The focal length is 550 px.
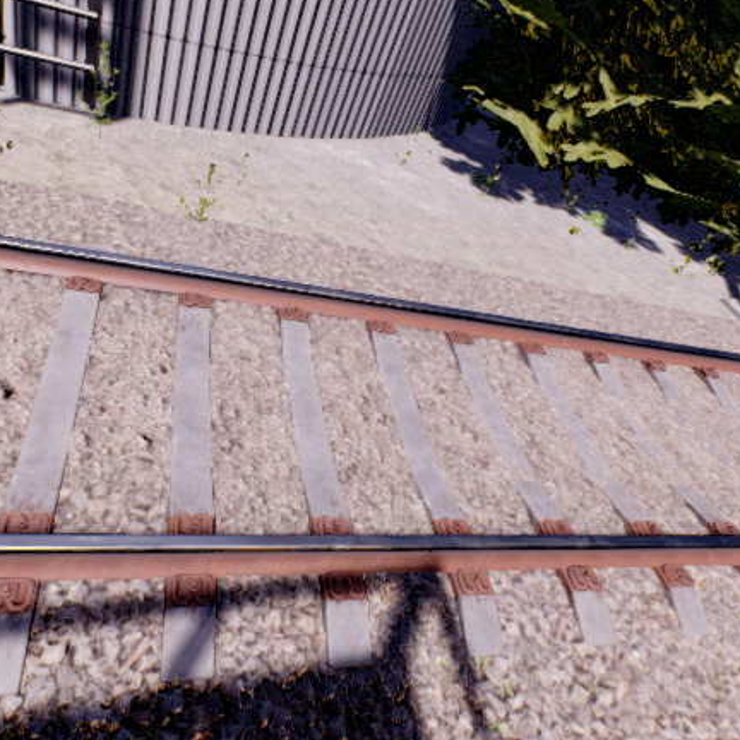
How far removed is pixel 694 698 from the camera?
3510mm

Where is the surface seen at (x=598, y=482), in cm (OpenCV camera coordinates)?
(168, 81, 436)

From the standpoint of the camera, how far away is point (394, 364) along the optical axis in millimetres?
4401

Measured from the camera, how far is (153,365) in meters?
3.48

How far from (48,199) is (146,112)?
2316 mm

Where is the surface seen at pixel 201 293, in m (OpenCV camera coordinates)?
(-1.28, -0.59, 3.99)

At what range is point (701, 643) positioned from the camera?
12.3 ft

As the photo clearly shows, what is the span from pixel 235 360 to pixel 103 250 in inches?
54.8

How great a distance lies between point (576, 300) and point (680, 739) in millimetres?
4381

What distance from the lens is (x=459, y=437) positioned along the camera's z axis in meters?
4.13

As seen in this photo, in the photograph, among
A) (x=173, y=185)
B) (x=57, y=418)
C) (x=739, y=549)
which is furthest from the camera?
(x=173, y=185)

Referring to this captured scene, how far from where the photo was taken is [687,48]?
7.77 m

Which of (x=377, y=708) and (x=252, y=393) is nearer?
(x=377, y=708)

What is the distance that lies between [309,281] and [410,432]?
65.0 inches

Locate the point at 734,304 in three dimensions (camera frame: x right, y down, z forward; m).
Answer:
(5.29, -1.02, 8.49)

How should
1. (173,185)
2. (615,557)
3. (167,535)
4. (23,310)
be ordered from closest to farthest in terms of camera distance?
1. (167,535)
2. (23,310)
3. (615,557)
4. (173,185)

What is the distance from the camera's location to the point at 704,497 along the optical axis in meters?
4.75

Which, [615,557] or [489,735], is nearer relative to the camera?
[489,735]

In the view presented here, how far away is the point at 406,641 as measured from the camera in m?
2.96

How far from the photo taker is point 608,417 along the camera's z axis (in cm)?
504

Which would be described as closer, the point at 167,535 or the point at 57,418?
the point at 167,535

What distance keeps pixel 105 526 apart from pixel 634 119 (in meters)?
10.1

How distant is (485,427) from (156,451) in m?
2.42
